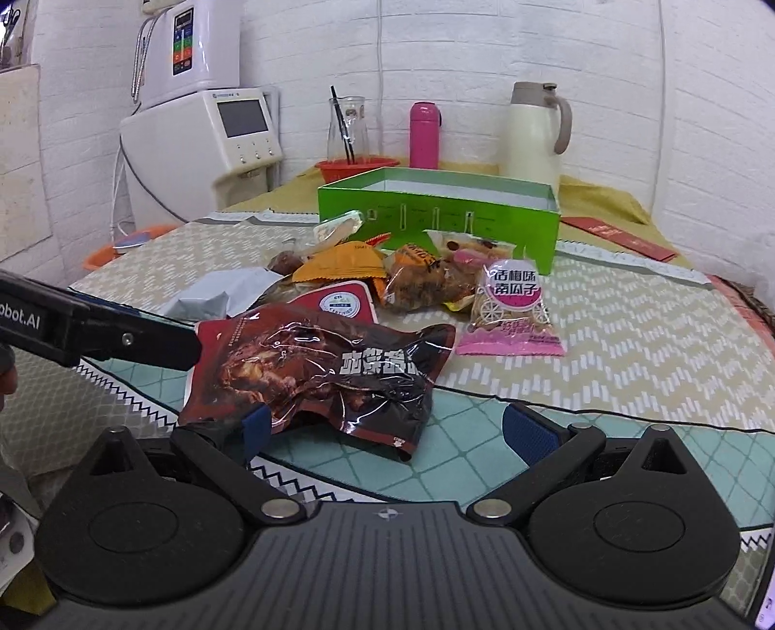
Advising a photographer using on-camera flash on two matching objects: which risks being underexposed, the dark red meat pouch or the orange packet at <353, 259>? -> the orange packet
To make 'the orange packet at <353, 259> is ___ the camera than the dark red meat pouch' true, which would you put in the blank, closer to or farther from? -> farther from
